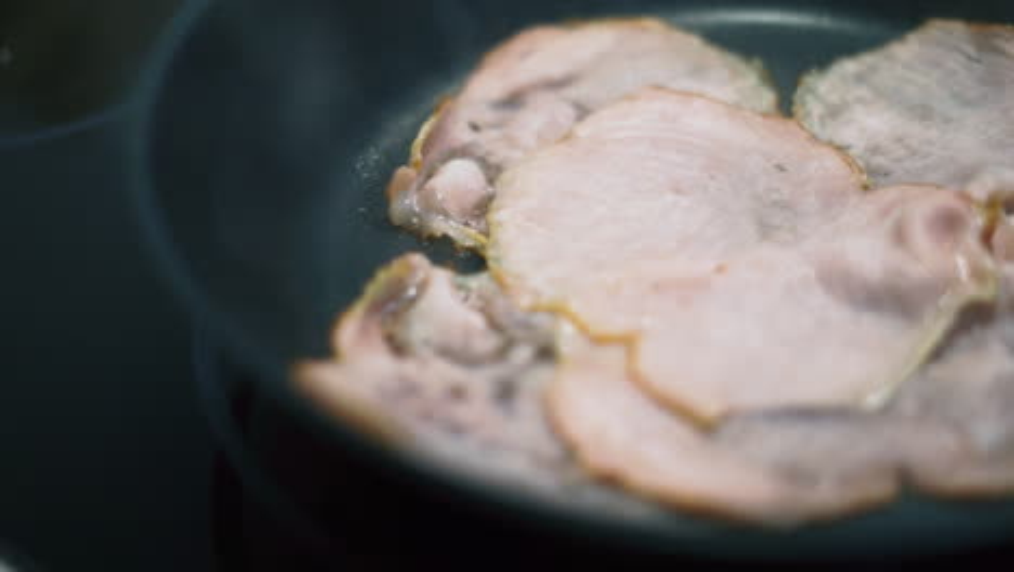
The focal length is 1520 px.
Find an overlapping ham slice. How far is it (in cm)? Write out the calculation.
Position in the image: (735, 254)
Opposite edges: (497, 202), (986, 293)
Apparent size = √((986 - 497)² + (293 - 202)²) = 497 px
True size ≈ 12.0 cm
Distance from the camera = focal length · true size / apparent size = 1520 · 12.0 / 497 = 36.7 cm
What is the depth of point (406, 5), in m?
0.46
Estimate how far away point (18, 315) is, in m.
0.41
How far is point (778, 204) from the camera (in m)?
0.39
